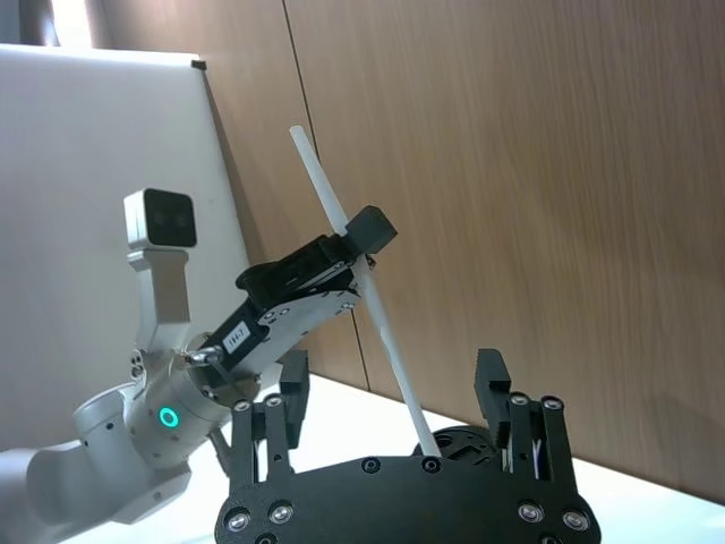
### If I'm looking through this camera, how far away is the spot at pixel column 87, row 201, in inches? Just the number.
30.4

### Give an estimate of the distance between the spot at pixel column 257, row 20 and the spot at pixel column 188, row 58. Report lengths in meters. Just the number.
0.256

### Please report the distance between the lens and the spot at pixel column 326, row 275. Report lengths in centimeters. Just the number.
21.6

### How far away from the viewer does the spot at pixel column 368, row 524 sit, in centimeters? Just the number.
10.2

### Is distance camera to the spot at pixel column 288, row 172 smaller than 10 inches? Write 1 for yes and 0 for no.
0

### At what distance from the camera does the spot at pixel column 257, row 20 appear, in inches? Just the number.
27.4

